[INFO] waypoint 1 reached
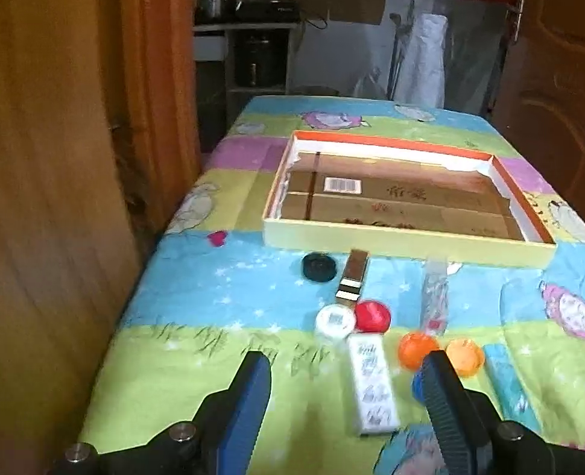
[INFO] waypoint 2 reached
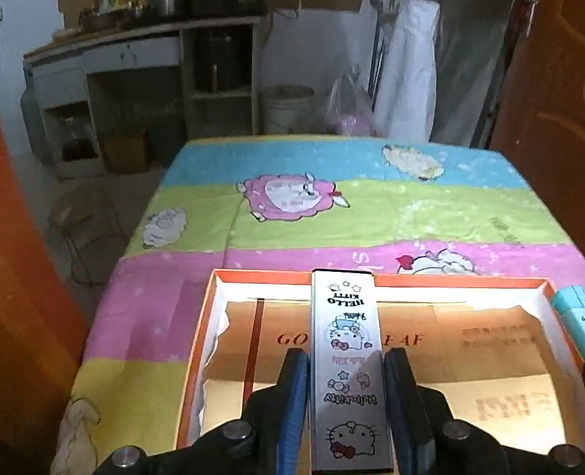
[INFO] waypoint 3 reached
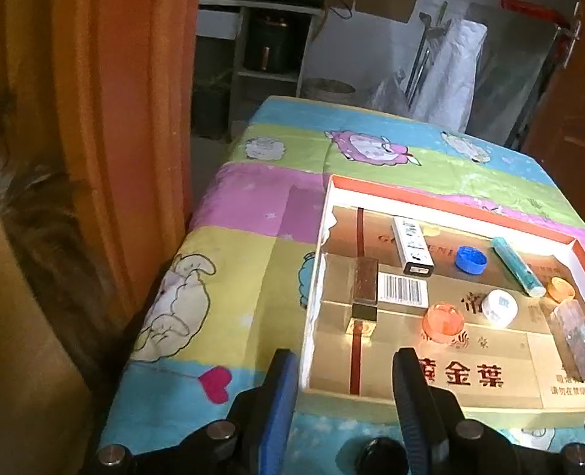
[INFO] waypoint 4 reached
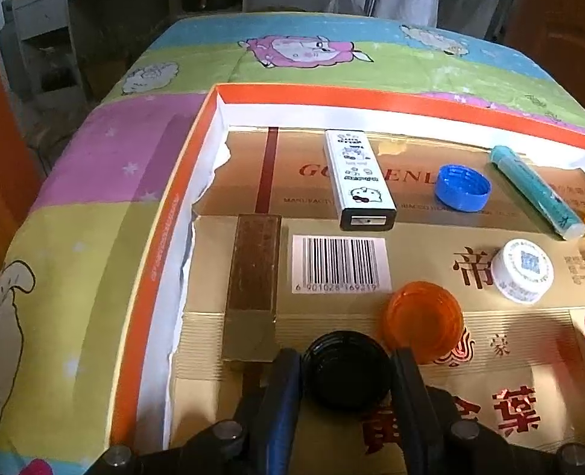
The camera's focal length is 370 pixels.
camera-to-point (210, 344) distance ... 13.3 centimetres.
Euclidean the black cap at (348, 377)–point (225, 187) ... 11.5 centimetres.
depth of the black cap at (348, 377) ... 11.7 centimetres.
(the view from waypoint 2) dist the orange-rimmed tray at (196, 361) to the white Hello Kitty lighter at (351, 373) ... 15.8 centimetres.
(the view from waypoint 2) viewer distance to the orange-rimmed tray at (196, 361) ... 24.0 centimetres.
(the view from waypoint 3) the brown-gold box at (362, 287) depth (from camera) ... 25.7 centimetres.
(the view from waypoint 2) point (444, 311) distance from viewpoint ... 29.4 centimetres.
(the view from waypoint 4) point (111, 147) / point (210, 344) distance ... 16.1 centimetres.
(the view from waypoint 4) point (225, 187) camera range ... 18.9 centimetres.
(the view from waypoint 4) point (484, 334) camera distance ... 13.5 centimetres.
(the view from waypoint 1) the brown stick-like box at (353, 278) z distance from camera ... 30.0 centimetres.
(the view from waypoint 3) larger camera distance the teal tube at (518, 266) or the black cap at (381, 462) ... The teal tube.
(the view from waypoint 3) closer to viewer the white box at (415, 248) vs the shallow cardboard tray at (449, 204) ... The white box.
